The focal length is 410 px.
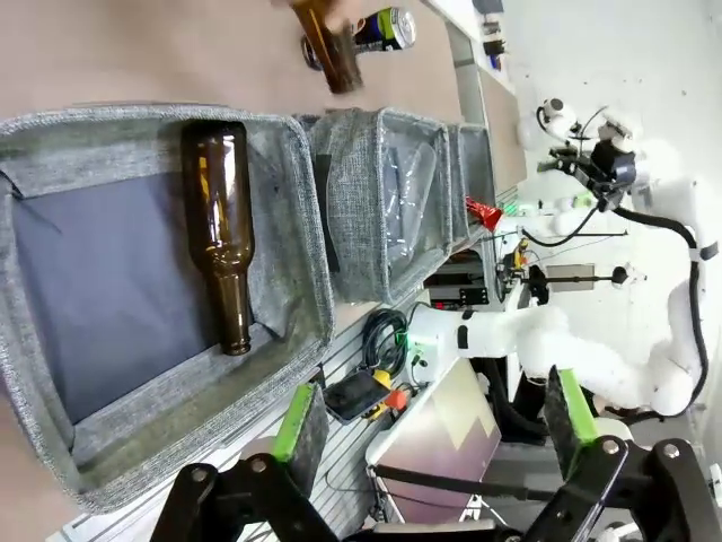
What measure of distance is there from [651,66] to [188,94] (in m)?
3.318

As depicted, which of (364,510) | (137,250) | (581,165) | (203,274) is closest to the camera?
(137,250)

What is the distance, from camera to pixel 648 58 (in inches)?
86.92

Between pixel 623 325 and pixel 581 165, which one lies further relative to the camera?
pixel 623 325

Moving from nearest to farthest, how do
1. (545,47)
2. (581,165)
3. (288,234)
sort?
(288,234) < (581,165) < (545,47)

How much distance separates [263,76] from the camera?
400 mm

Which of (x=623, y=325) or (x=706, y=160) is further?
(x=623, y=325)

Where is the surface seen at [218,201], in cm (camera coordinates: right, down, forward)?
(-11.0, -5.8, 30.0)

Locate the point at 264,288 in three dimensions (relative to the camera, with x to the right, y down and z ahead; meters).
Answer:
(-0.095, 0.011, 0.396)

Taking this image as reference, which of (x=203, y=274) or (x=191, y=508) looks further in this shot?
(x=203, y=274)

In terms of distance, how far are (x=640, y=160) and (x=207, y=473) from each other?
0.746m

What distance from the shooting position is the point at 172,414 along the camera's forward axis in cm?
28.1

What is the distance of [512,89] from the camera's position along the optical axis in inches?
92.13

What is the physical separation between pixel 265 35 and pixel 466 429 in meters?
1.172

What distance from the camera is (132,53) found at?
0.865ft

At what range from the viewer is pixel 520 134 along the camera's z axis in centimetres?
248.9

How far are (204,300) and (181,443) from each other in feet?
0.439

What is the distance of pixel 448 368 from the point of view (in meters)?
1.020

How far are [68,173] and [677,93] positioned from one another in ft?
11.295

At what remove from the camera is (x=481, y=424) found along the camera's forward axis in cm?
131.3

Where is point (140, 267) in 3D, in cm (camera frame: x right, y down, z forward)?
(-17.0, -0.8, 28.4)

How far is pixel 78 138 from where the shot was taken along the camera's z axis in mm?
217

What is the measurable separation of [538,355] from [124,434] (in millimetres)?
789
